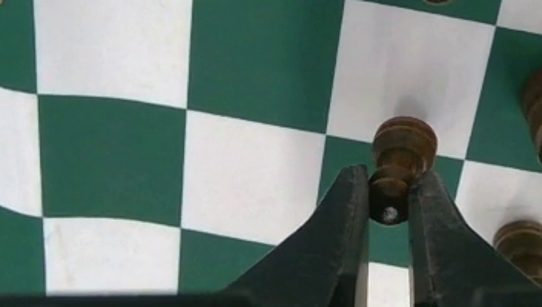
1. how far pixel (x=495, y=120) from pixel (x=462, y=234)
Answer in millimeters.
73
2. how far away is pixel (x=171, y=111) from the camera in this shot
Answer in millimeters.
181
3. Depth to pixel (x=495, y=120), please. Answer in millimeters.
163
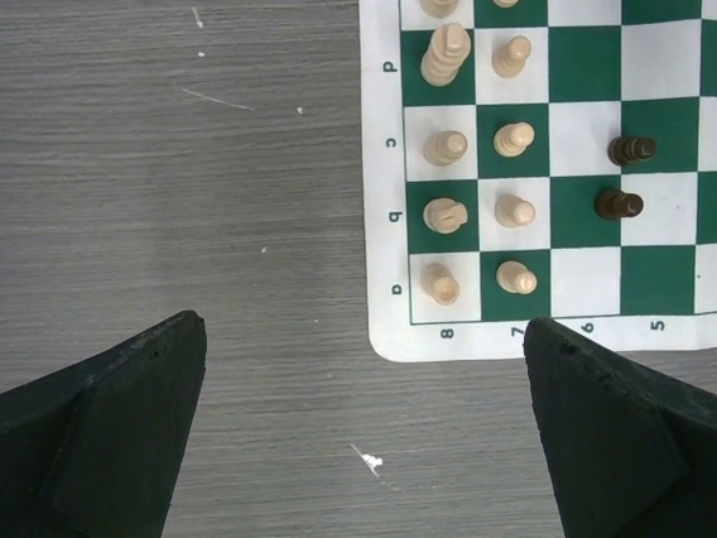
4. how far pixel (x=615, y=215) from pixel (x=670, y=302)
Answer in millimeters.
61
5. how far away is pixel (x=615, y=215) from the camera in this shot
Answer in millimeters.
263
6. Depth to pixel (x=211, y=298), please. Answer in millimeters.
285
